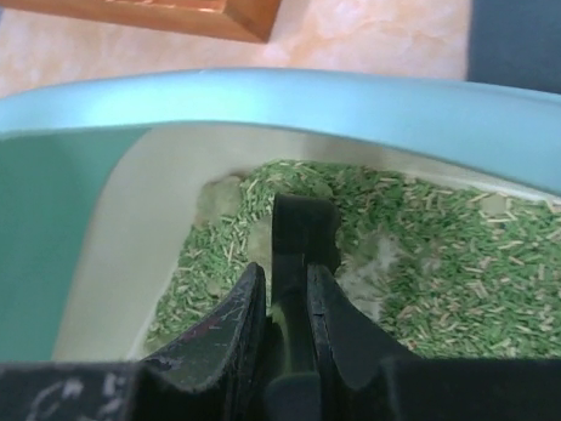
The camera sees the surface at column 226, row 307 at a depth of 10.6 cm.
The straight-line distance between the surface at column 353, row 239 and the scoop located at column 305, row 232 is 8.4 cm.
Measured in 3D, the distance from the surface at column 395, row 255 to the surface at column 431, row 191 is 3.9 cm.
Depth comparison of the surface at column 353, row 239 and the scoop located at column 305, row 232: the farther is the surface at column 353, row 239.
Out of the surface at column 16, row 146 and the surface at column 395, row 255, closest to the camera is the surface at column 16, row 146.
As the crow flies, the surface at column 307, row 348 to the surface at column 16, row 146 is 13.6 cm.
From the lens, the surface at column 288, row 286 is about 14.2 cm away.
